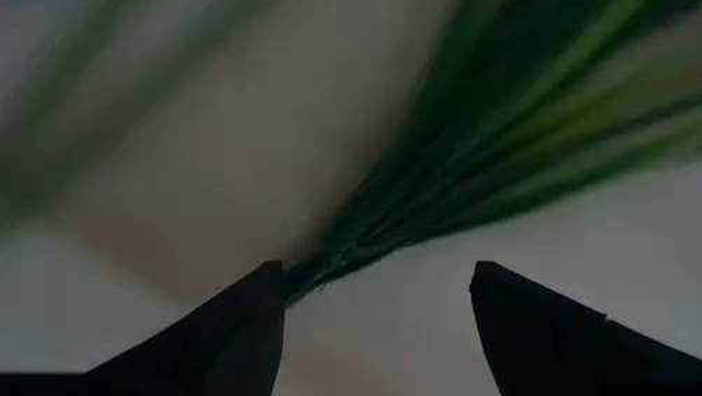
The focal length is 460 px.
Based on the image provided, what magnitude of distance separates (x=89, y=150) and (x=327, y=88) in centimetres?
5.8

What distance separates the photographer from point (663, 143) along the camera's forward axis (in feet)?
0.40

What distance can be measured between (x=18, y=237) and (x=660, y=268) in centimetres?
17.5

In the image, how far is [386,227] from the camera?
0.12 m

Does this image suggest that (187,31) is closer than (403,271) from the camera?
Yes

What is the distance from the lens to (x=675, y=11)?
111 millimetres

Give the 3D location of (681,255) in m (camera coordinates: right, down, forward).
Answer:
(0.097, 0.017, 0.135)

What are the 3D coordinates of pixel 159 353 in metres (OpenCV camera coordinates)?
(-0.026, 0.021, 0.061)

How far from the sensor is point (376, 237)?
0.12 metres

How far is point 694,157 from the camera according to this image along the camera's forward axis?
0.410ft

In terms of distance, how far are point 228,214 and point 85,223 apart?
3.5 cm

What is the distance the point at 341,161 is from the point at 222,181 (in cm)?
3.0

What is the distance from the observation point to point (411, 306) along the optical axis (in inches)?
5.11

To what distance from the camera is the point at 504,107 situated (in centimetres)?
11.3

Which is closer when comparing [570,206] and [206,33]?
[206,33]

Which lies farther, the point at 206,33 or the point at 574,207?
the point at 574,207

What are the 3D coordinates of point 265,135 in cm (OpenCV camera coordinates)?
(-2.1, -1.5, 11.0)

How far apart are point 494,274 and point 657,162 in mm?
64

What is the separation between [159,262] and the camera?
0.12 m

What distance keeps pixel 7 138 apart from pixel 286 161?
0.06m

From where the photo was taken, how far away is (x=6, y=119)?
10.1 cm
